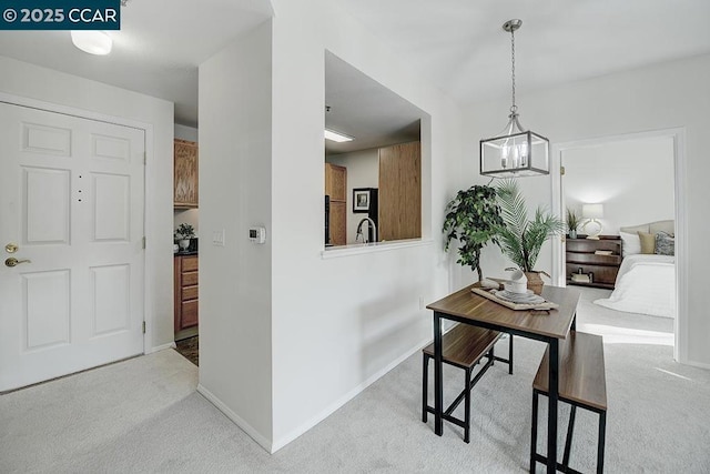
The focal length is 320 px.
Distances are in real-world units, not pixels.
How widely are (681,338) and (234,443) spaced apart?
3663 mm

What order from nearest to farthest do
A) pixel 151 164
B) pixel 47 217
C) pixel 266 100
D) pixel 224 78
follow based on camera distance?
1. pixel 266 100
2. pixel 224 78
3. pixel 47 217
4. pixel 151 164

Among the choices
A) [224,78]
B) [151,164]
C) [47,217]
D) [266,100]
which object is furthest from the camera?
[151,164]

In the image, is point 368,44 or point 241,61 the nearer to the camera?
point 241,61

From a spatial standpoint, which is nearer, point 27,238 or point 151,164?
point 27,238

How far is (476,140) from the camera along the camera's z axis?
376cm

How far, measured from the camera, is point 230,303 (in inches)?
79.7

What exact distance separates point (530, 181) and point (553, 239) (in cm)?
65

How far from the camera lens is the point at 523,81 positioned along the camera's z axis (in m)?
3.16

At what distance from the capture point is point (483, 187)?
3383 millimetres

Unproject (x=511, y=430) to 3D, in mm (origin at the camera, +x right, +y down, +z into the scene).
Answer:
(925, 1138, 1882)

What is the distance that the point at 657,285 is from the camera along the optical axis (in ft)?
13.4

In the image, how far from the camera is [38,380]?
2424 millimetres

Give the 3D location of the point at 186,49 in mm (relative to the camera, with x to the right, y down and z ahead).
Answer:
(-1085, -1210, 2061)

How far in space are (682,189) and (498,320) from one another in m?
2.49

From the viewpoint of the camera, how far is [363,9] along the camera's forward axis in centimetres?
213

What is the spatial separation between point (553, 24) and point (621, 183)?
518 centimetres

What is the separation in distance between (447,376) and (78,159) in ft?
11.3

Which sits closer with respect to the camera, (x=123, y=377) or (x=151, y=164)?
(x=123, y=377)

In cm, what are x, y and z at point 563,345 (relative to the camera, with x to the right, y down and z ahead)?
(137, 72, 210)

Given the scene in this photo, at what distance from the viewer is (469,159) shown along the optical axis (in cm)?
377

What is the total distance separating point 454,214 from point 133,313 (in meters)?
3.24

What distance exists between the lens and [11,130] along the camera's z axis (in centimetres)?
229
